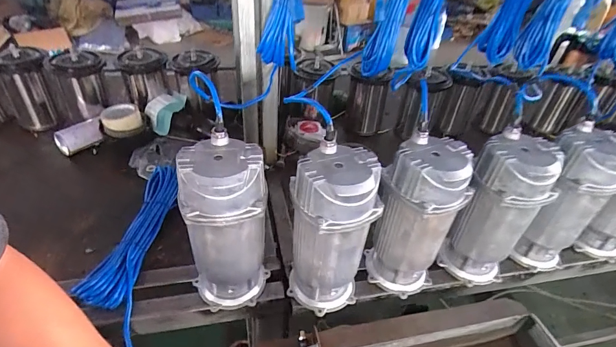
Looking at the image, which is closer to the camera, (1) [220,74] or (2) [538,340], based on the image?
(2) [538,340]

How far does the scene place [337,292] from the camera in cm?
67.3

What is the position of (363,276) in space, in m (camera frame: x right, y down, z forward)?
(0.114, 0.211, 0.742)

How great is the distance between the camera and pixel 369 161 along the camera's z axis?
1.790 feet

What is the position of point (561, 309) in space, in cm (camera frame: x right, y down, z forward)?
(114.9, 61.5, 163.7)

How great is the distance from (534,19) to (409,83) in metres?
0.34

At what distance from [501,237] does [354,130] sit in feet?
2.03

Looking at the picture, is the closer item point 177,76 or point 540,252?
point 540,252

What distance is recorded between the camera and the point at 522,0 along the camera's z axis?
2.738 feet

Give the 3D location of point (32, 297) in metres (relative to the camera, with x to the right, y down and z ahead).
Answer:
(-0.276, 0.124, 0.361)

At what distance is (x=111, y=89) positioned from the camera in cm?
115.5

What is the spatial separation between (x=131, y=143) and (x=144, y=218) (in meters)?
0.32

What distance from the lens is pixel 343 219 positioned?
0.54 metres

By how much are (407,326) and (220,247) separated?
37.8 centimetres

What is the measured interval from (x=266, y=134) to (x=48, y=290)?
2.302 feet

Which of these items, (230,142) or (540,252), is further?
(540,252)

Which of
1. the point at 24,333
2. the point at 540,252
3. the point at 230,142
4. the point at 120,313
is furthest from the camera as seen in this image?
the point at 540,252

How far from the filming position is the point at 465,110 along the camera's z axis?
1.20 m

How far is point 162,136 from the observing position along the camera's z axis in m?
1.04

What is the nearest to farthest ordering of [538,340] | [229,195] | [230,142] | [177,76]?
[229,195], [230,142], [538,340], [177,76]

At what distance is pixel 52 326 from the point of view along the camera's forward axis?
0.36 m

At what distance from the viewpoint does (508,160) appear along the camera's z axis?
58.3cm

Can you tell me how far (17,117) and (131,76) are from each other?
356 millimetres
